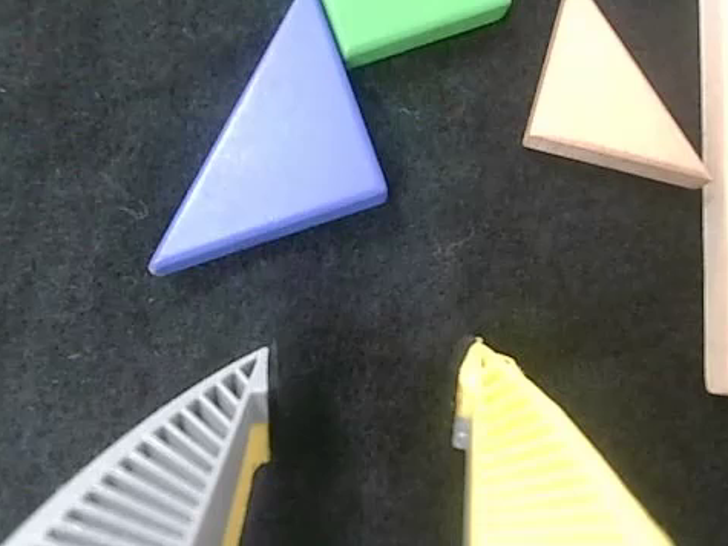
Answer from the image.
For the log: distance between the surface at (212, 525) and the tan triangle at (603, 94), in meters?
0.10
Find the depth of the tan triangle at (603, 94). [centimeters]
14
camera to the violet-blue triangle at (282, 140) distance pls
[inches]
5
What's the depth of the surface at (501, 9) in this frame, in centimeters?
14
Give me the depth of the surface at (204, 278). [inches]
5
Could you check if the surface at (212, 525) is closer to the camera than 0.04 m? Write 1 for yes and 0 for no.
0
